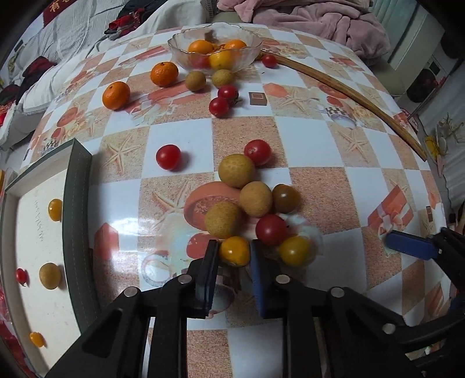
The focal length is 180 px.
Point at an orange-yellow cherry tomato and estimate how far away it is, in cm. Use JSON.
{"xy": [234, 250], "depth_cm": 11.0}
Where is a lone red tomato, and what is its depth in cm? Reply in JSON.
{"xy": [168, 157], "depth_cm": 13.4}
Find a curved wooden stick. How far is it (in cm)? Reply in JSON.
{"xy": [348, 93], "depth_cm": 19.8}
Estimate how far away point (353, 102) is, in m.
0.202
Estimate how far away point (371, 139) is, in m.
0.179
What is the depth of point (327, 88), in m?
0.205
